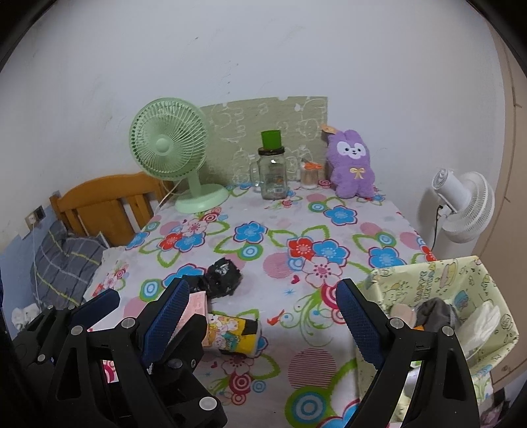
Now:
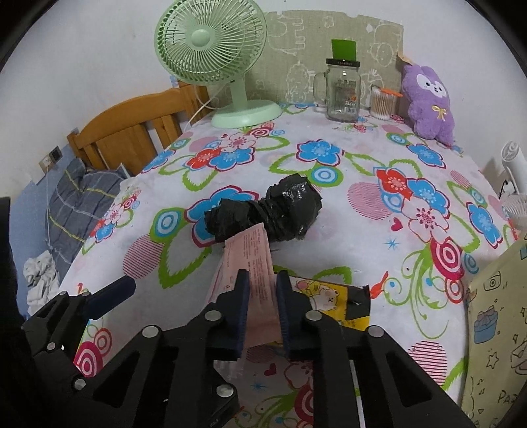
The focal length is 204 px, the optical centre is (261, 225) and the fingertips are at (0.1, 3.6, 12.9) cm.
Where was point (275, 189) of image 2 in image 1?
[212, 268]
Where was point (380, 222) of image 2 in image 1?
[283, 280]
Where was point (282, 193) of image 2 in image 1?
[214, 270]
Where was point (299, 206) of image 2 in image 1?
[225, 277]
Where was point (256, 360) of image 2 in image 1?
[206, 360]
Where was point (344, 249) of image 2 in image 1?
[257, 298]
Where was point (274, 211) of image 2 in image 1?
[212, 281]
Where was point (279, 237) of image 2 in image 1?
[216, 295]
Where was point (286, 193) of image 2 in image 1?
[217, 270]
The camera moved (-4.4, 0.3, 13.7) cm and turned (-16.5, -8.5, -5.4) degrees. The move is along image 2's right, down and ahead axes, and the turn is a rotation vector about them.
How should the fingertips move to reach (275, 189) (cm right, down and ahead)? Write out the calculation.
In image 1: (212, 268)
Lens distortion: too large to triangulate
Depth by eye ≈ 17.8 cm
Right of the camera ≈ 1.2 cm
Down from the camera ≈ -3.3 cm
Offset = (right, down, depth) - fingertips = (1.2, -3.3, 17.8) - (0.1, 3.6, 12.9) = (1.1, -6.9, 4.9) cm
Between the fingers? no
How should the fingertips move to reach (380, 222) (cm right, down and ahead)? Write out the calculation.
In image 1: (283, 280)
Lens distortion: too large to triangulate
Depth by eye ≈ 18.4 cm
Right of the camera ≈ 12.2 cm
Down from the camera ≈ -0.3 cm
Offset = (right, down, depth) - fingertips = (12.2, -0.3, 18.4) - (0.1, 3.6, 12.9) = (12.1, -3.9, 5.5) cm
Between the fingers? no
